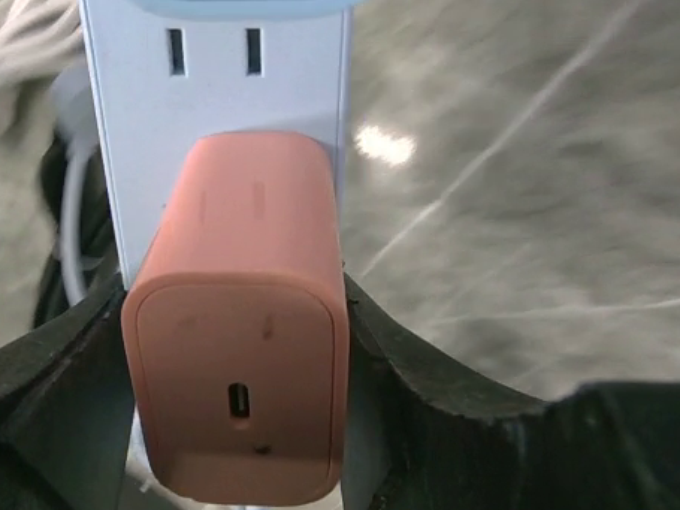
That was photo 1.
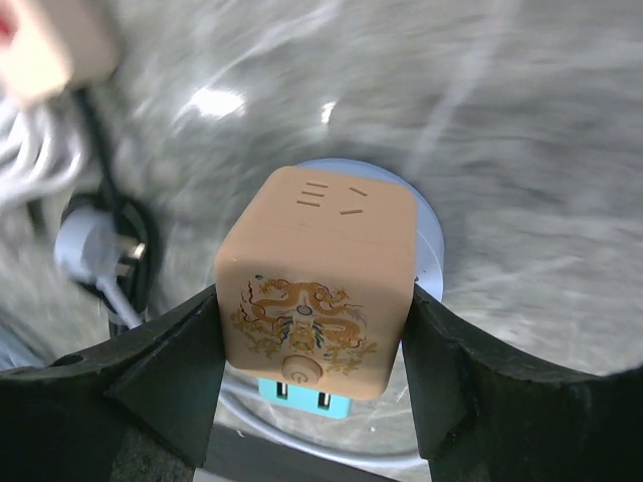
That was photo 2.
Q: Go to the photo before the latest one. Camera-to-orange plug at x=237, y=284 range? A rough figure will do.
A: I'd say 0.08 meters.
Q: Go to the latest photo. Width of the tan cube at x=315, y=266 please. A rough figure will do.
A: About 0.05 meters across.
